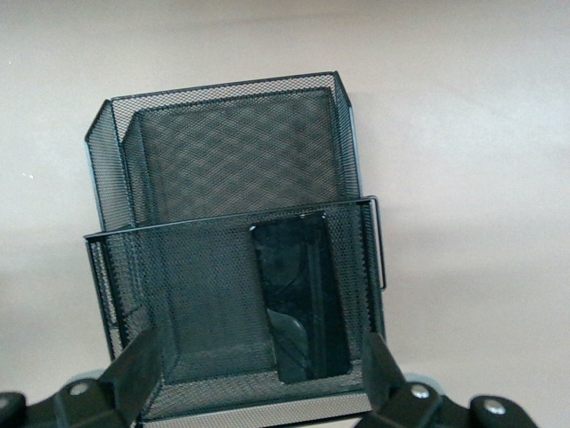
(1) how far between the long phone near (299,308) and the spot at pixel (169,281)
A: 20.6 cm
B: 61.2 cm
C: 35.5 cm
Solution: A
(2) how far between the spot at pixel (73,255) and the spot at pixel (109,245)
A: 35.9 cm
B: 74.0 cm
C: 152.4 cm
D: 17.4 cm
Solution: D
(3) how far between the spot at pixel (167,363) and the spot at pixel (337,169)
A: 17.0 cm
B: 9.1 cm
C: 4.8 cm
D: 32.0 cm
Solution: D
(4) how far between the spot at pixel (173,289) and the spot at pixel (509,34)
A: 106.8 cm
B: 53.7 cm
C: 423.4 cm
D: 212.7 cm
Solution: B
